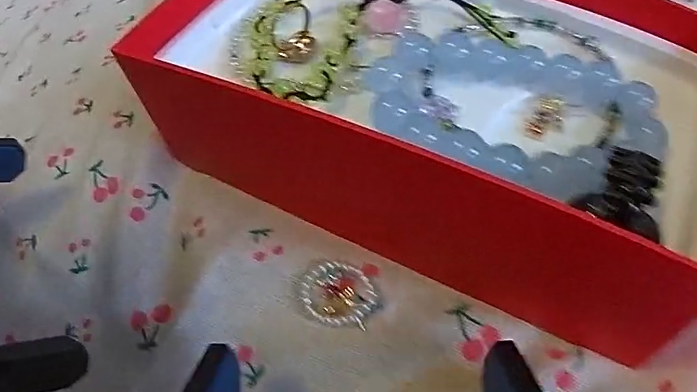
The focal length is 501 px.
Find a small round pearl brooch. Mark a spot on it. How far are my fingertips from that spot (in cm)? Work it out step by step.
Where the fingertips would meet: pixel (367, 362), depth ≈ 12.9 cm
Small round pearl brooch: pixel (338, 294), depth ≈ 14.6 cm
Ahead = object depth - fingertip depth = 14.6 - 12.9 = 1.7 cm
Right of the fingertips ≈ -0.8 cm
Down from the fingertips ≈ -1.6 cm
Straight-line distance = √(ahead² + right² + down²) = √(1.7² + (-0.8)² + (-1.6)²) = 2.5 cm
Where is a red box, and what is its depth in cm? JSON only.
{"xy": [409, 197], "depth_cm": 11.5}
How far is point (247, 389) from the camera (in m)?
0.137
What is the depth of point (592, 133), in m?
0.125
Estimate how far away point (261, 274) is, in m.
0.154
